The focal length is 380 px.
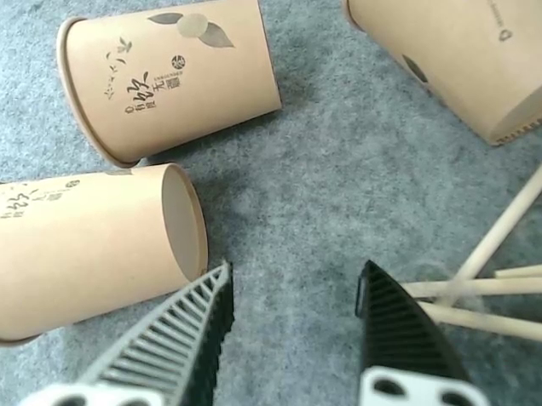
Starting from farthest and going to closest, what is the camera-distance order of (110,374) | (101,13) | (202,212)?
(101,13)
(202,212)
(110,374)

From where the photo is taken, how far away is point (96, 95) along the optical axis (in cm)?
14.5

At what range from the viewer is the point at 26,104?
9.52 inches

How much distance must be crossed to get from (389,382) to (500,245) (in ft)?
0.302

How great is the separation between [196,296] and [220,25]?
101 mm

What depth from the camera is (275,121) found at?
18.4 cm

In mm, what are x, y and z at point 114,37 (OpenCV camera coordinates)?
(-58, -62, 145)

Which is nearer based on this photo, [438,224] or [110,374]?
[110,374]

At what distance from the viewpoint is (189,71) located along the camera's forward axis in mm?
147

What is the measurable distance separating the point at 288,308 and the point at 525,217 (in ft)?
0.310

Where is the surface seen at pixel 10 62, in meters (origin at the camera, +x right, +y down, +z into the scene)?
(-0.175, -0.094, 0.259)

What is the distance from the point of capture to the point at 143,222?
129 mm

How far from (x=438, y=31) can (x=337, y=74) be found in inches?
2.19

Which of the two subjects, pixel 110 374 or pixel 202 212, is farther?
pixel 202 212

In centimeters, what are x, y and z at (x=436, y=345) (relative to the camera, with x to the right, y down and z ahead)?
(3.7, 3.2, 8.7)

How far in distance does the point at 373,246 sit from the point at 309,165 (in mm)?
45

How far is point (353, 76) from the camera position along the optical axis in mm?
179

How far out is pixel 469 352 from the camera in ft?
0.439

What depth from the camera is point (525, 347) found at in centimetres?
13.0

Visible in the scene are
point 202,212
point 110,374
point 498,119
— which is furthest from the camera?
point 202,212

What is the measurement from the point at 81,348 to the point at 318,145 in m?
0.144

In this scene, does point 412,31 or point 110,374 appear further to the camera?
point 412,31

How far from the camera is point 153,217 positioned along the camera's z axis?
0.129 metres
